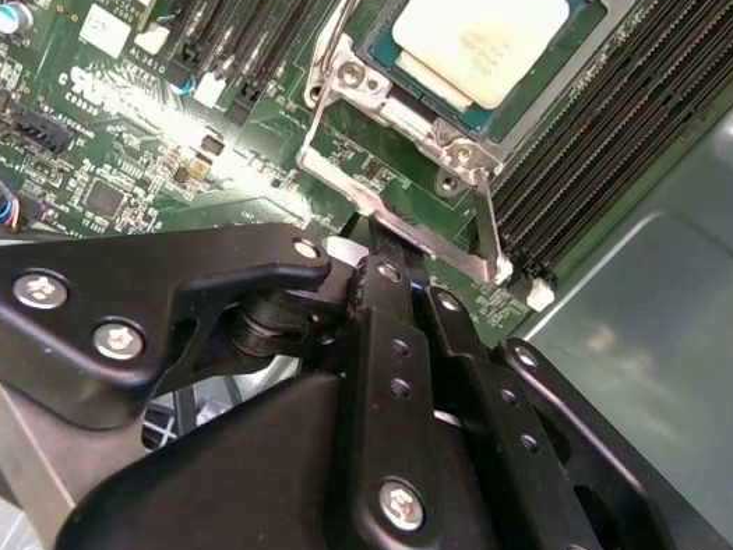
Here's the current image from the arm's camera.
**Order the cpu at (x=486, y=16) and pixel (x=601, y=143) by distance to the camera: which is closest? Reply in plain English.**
Comparing the cpu at (x=486, y=16) with pixel (x=601, y=143), the nearer to the camera is the cpu at (x=486, y=16).

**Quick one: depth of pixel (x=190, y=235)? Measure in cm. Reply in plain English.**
From where the picture was taken, pixel (x=190, y=235) is about 10.0 cm away.

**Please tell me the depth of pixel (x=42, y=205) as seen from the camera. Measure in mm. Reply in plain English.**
The camera sees pixel (x=42, y=205) at a depth of 198 mm.

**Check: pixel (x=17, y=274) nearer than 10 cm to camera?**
Yes

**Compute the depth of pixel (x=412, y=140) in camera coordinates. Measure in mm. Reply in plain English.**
In this image, the depth of pixel (x=412, y=140) is roughly 190 mm.

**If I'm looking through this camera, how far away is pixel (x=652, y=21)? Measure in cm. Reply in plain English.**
Pixel (x=652, y=21) is at a depth of 17.8 cm.

